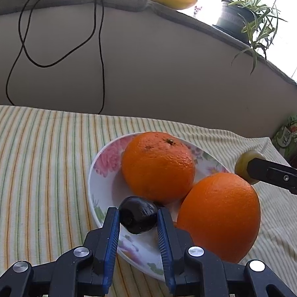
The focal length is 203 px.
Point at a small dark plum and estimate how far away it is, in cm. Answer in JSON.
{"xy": [138, 219], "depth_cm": 11.3}
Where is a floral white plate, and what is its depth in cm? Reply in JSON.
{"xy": [106, 156], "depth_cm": 19.6}
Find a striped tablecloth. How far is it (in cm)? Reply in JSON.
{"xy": [10, 156], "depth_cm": 19.1}
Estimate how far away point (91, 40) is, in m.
0.37
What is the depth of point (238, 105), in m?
0.60
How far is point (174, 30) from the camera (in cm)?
39.0
